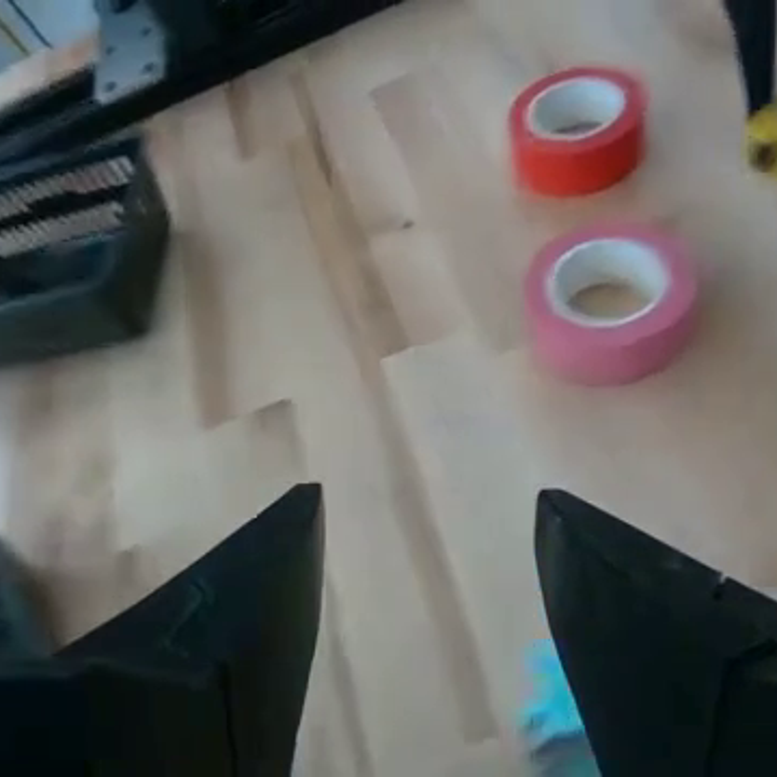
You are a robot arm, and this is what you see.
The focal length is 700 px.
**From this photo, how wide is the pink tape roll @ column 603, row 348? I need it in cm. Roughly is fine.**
6 cm

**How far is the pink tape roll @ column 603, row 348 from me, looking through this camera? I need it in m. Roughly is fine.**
0.25 m

